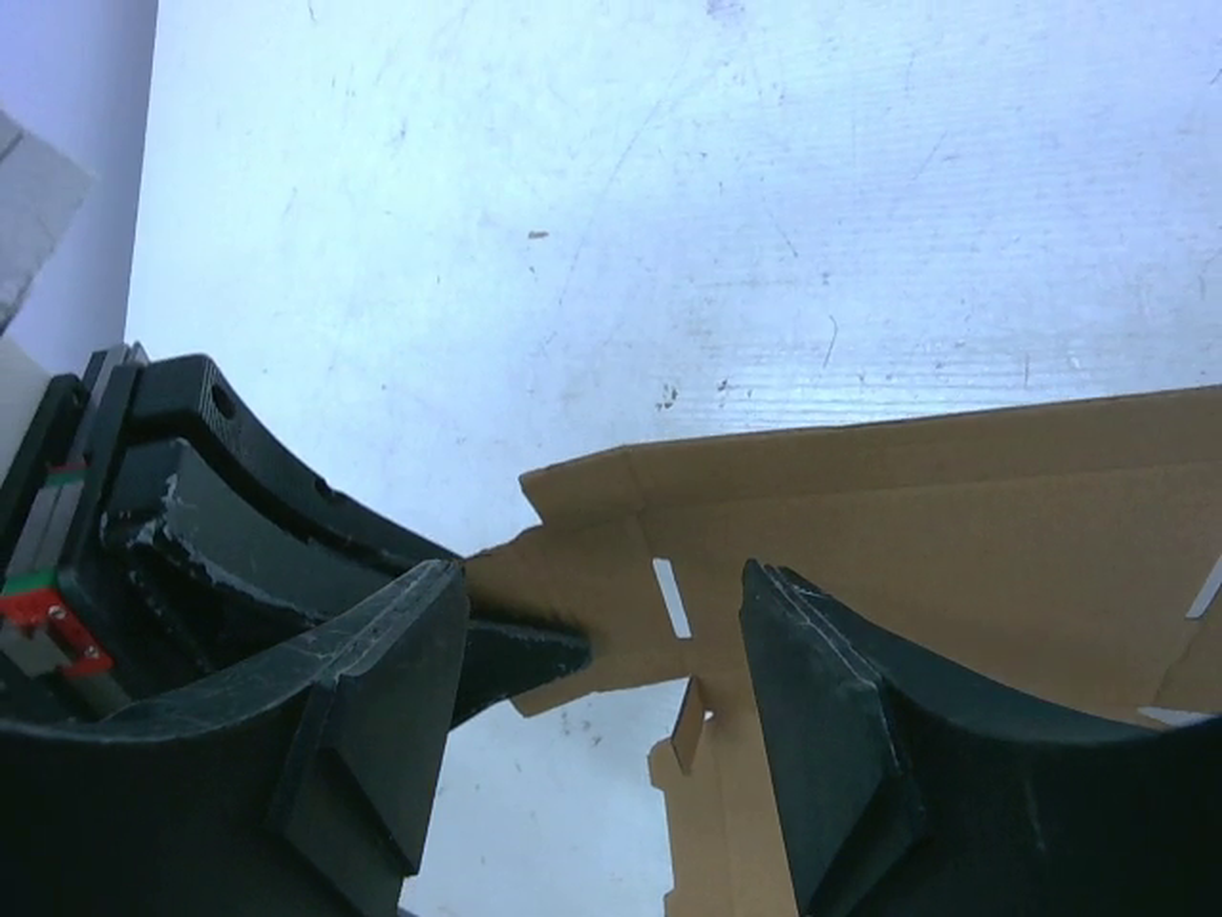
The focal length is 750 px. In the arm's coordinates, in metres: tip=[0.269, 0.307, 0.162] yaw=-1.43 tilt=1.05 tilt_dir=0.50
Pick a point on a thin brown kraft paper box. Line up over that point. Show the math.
Thin brown kraft paper box: pixel (1033, 543)
Going straight down, the gripper lands at: (653, 545)
Offset right in the image ~ 0.075 m
Offset up in the image ~ 0.001 m
Image right, in the arm's axes = (cos(yaw), sin(yaw)) = (cos(-1.43), sin(-1.43)) = (0.140, -0.990)
Image up, in the arm's axes = (-sin(yaw), cos(yaw)) = (0.990, 0.140)
Move = offset right * image right + offset up * image up = 0.075 * (0.140, -0.990) + 0.001 * (0.990, 0.140) = (0.011, -0.074) m
Target = tip + move = (0.269, 0.307) + (0.011, -0.074) = (0.280, 0.233) m
Distance to move = sqrt(0.011**2 + (-0.074)**2) = 0.075 m
Lined up to begin with (within 0.02 m)? 0.075 >= 0.02, so no
